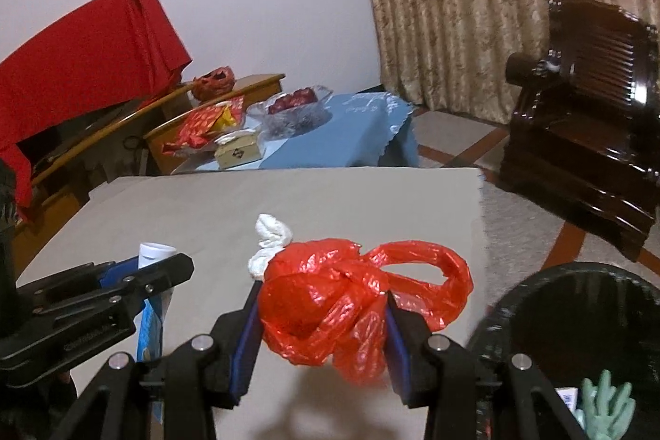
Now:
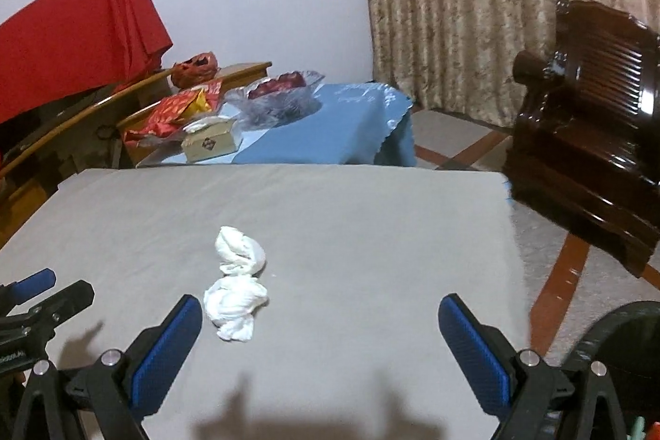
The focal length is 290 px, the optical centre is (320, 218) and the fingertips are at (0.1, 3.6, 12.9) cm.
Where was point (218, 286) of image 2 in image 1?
[258, 255]
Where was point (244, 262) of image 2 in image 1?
[277, 238]
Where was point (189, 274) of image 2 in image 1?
[238, 252]
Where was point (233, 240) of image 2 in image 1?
[269, 223]
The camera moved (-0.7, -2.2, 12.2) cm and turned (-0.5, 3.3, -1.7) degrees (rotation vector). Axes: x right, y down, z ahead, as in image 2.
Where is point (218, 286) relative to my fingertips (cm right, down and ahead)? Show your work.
Match in image 1: (258, 255)
Lens distortion: too large to triangulate
Depth by eye ≈ 26.1 cm
Right of the camera ≈ -9.9 cm
Down from the camera ≈ 6.5 cm
Offset = (right, down, depth) − fingertips = (-9.9, 6.5, 26.1) − (0.1, 3.6, 12.9) = (-10.0, 2.9, 13.2) cm
Between the fingers? no
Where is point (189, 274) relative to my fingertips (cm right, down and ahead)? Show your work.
Match in image 1: (238, 252)
Lens distortion: too large to triangulate
Depth by eye ≈ 31.6 cm
Right of the camera ≈ -15.7 cm
Down from the camera ≈ 6.7 cm
Offset = (right, down, depth) − fingertips = (-15.7, 6.7, 31.6) − (0.1, 3.6, 12.9) = (-15.8, 3.1, 18.7) cm
Between the fingers? no
